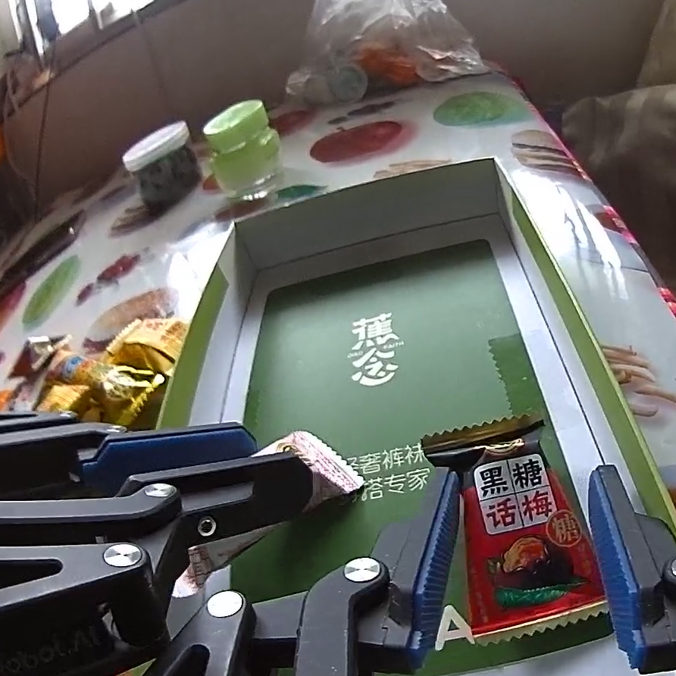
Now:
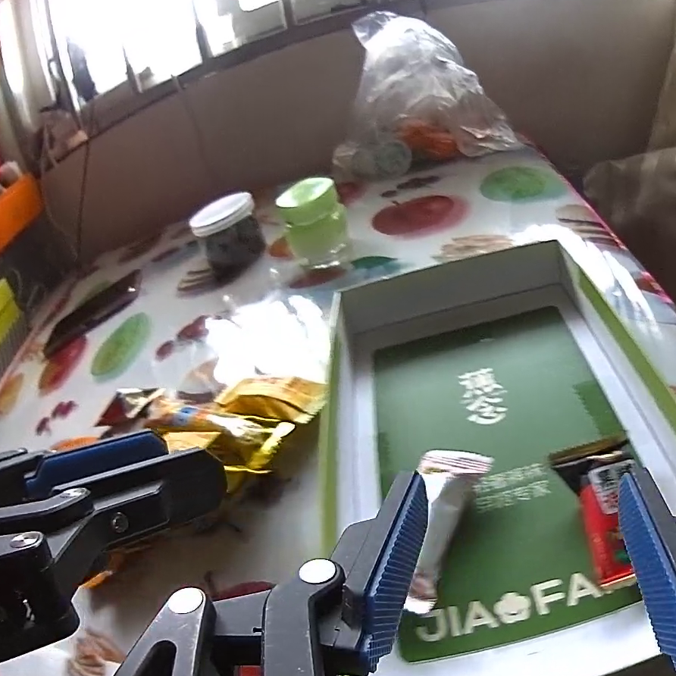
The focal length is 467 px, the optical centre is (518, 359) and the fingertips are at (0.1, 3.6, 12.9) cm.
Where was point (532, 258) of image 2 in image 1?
[463, 179]
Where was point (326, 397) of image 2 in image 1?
[184, 343]
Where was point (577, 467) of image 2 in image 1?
[459, 460]
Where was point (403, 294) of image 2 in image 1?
[308, 222]
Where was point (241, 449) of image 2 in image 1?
[110, 406]
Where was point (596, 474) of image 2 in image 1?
[481, 474]
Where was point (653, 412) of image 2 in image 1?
[584, 384]
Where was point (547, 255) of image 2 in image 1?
[482, 177]
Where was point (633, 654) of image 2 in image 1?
out of view
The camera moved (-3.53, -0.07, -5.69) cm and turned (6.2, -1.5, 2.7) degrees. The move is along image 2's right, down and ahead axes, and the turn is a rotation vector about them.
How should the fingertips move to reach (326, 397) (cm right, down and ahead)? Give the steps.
Match in image 1: (184, 343)
Lens distortion: too large to triangulate
Depth by eye ≈ 20.9 cm
Right of the camera ≈ -9.2 cm
Down from the camera ≈ 1.8 cm
Offset = (right, down, depth) − fingertips = (-9.2, 1.8, 20.9) − (0.1, 3.6, 12.9) = (-9.3, -1.8, 8.0) cm
Between the fingers? no
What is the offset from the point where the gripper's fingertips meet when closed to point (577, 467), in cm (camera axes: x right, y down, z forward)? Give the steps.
Match in image 1: (459, 460)
Lens distortion: small
With the camera's turn undone = (459, 460) rotated by (-6.2, 1.5, -2.7) degrees = (476, 516)
Shift in x = 476 − 577 = -101 px
Pixels from centre = 476 − 518 = -42 px
Depth = (focal length × move right − pixels from centre × move ahead) / shift = (467 × (-3.53) − (-42) × (-5.69)) / (-101) = (-1648.51 − 238.98) / (-101) = -1887.49 / (-101) = 18.7 cm
Right of the camera ≈ 2.4 cm
Down from the camera ≈ 4.5 cm
Offset = (right, down, depth) − fingertips = (2.4, 4.5, 18.7) − (0.1, 3.6, 12.9) = (2.3, 0.9, 5.8) cm
Between the fingers? no
